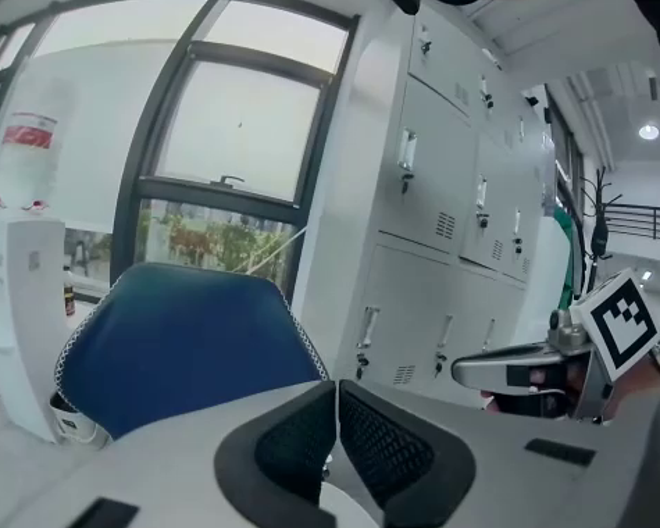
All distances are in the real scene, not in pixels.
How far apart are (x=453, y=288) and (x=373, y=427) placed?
25.08 inches

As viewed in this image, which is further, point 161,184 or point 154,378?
point 161,184

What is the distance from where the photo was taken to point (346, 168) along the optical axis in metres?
0.669

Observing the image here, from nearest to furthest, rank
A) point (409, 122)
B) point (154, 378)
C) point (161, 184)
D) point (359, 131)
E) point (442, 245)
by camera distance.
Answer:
point (154, 378) → point (409, 122) → point (442, 245) → point (359, 131) → point (161, 184)

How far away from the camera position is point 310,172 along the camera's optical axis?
3.744 ft

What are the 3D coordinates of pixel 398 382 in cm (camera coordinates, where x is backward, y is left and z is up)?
(-57.0, -20.9, -36.5)

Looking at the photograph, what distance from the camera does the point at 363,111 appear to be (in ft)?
2.057

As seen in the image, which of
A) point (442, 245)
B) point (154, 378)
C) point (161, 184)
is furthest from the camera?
point (161, 184)

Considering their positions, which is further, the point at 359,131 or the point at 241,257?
the point at 241,257

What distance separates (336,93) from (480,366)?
4.890 ft

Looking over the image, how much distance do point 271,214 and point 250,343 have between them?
2.948 ft

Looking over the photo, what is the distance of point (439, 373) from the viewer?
63.2cm

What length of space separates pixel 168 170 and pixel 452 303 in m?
1.455

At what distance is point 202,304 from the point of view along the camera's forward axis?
0.329 meters

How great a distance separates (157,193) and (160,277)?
951 mm

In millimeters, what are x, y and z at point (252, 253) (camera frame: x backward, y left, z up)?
(-1199, 456, 64)

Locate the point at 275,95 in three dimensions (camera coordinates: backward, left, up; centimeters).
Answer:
(-104.9, 32.2, 99.9)

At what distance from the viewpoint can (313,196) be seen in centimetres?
114.7

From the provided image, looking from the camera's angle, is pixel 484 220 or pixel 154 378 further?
pixel 484 220

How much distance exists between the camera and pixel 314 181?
3.762 feet

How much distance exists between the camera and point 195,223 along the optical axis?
1.068 m

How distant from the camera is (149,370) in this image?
26.0 cm

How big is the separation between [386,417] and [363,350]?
1.571 feet
